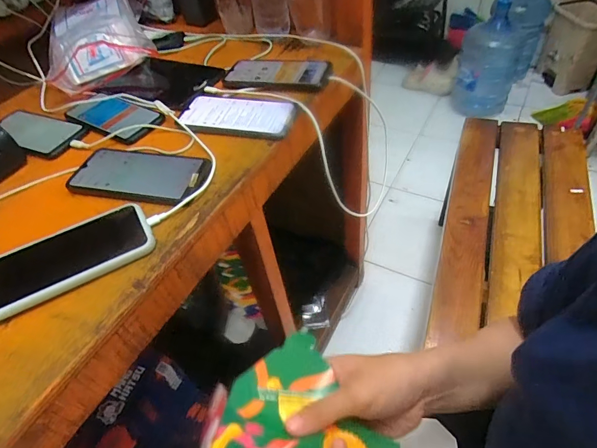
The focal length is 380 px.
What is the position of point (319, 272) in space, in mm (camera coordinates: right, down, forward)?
(72, 164, 1265)

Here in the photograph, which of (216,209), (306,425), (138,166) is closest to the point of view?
(306,425)

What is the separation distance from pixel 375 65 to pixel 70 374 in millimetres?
2159

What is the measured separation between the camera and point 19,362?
13.10 inches

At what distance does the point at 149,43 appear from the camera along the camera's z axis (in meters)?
0.684

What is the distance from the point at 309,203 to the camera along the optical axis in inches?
44.12

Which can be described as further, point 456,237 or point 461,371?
point 456,237

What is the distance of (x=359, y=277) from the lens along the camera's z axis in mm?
1231

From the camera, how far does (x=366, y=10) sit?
72.2 centimetres

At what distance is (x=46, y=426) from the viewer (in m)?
0.319

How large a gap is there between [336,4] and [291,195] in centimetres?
53.2

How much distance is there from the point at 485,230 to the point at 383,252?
0.697m

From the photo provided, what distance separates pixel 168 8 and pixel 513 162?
0.919 meters

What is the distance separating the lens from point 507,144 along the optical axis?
1.031 metres

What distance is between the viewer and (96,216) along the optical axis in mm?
433

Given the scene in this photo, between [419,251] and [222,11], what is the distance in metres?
1.167

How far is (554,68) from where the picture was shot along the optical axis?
2.084 meters

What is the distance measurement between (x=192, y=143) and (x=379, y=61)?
6.219ft

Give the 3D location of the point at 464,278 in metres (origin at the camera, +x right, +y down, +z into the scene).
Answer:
(0.344, 0.113, 0.775)

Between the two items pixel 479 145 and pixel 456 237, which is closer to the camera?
pixel 456 237

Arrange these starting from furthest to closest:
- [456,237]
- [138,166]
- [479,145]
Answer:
[479,145] → [456,237] → [138,166]

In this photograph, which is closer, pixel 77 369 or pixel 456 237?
pixel 77 369

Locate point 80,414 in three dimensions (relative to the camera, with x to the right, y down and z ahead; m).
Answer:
(-0.200, 0.174, 0.346)
